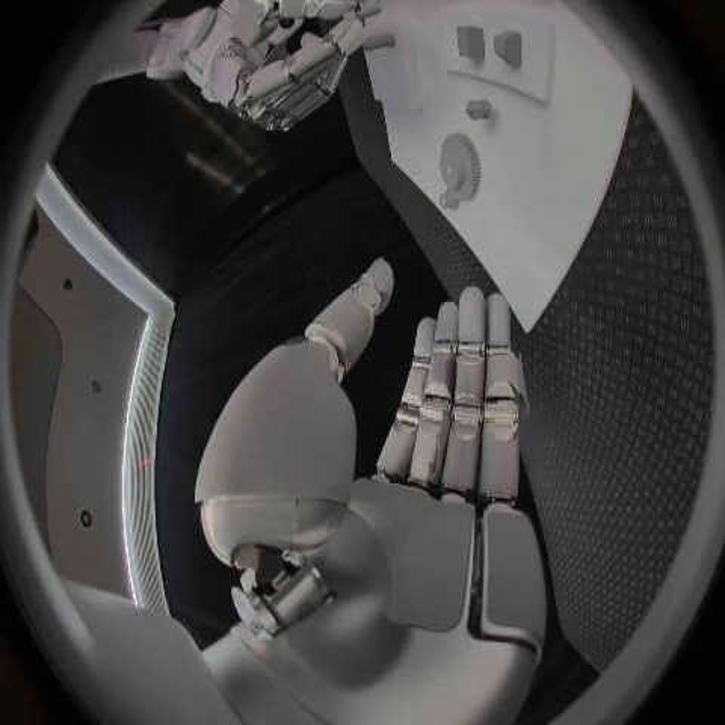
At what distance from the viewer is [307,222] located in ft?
4.680

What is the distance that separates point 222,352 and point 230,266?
0.705 meters

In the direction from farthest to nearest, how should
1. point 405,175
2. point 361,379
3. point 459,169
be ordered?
point 361,379 > point 405,175 > point 459,169

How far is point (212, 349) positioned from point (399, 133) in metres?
1.479

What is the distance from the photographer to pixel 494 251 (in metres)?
0.191

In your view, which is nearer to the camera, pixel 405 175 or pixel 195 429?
pixel 405 175

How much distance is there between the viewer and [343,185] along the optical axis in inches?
59.77

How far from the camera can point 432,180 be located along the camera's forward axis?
0.848 ft

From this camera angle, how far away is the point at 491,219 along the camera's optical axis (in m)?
0.172

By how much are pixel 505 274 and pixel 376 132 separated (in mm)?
430

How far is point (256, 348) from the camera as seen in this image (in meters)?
1.124

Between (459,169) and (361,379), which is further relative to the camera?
(361,379)

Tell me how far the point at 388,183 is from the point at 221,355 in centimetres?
127.3

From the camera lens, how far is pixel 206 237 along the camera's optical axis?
1.290 m

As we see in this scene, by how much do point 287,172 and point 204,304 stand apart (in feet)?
3.531

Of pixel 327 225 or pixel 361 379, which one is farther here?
pixel 327 225

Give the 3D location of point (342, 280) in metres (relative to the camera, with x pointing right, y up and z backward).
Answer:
(-0.142, 0.387, -1.181)

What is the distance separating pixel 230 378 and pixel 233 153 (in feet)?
3.841

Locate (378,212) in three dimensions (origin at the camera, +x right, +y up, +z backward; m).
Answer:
(0.087, 0.861, -1.337)

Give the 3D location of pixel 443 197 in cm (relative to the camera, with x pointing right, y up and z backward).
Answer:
(9.4, 16.1, -21.2)

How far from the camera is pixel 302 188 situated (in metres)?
1.438

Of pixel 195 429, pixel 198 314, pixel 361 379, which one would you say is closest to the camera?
pixel 361 379

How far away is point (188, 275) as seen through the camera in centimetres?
143.1
